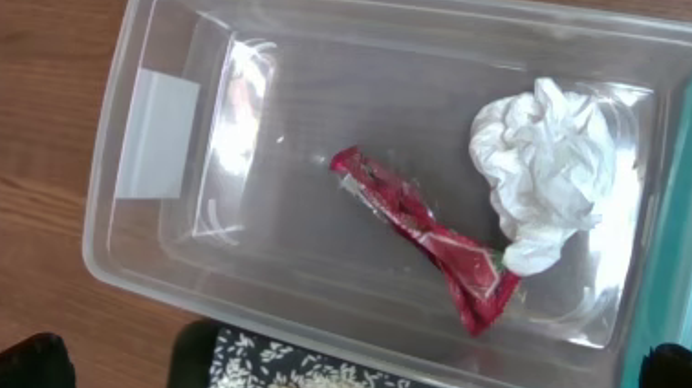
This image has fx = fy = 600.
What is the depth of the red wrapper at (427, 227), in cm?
35.8
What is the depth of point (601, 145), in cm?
32.5
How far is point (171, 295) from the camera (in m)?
0.333
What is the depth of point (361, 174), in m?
0.356
